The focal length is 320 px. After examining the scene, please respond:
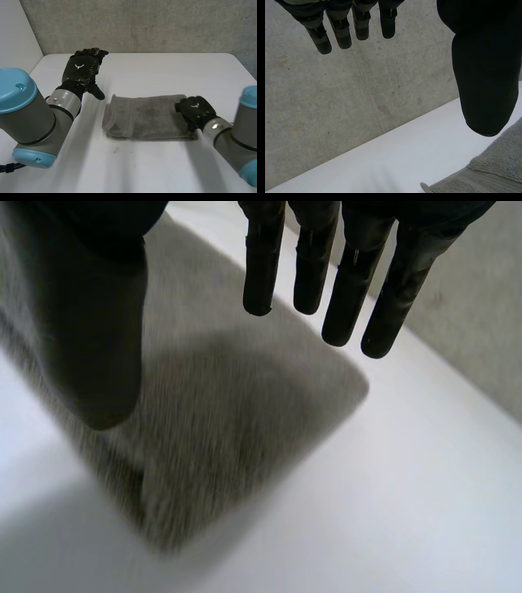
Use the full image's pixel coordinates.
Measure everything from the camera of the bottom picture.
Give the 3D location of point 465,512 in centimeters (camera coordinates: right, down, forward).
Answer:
(17.3, 9.7, 26.4)

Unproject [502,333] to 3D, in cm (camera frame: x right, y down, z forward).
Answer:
(42.4, -10.7, 55.1)

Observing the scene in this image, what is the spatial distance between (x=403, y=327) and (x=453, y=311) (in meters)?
0.086

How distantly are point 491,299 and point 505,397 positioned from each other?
6.91 inches

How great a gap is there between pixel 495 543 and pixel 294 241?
593mm

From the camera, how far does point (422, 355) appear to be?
21.37 inches

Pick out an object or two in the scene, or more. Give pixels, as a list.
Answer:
- towel (245,413)

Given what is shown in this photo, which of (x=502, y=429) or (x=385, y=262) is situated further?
(x=385, y=262)

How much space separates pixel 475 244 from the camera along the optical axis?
54.0 cm

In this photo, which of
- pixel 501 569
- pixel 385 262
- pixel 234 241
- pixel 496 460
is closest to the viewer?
pixel 501 569

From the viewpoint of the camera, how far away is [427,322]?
24.16 inches

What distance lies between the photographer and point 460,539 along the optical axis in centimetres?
23.7

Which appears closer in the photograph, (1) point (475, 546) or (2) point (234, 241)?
(1) point (475, 546)

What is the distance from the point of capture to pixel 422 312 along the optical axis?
0.614 metres

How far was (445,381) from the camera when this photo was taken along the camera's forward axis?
508mm

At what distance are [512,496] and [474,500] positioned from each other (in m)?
0.082

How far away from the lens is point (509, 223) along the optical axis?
50.9 cm

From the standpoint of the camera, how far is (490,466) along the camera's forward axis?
1.152ft
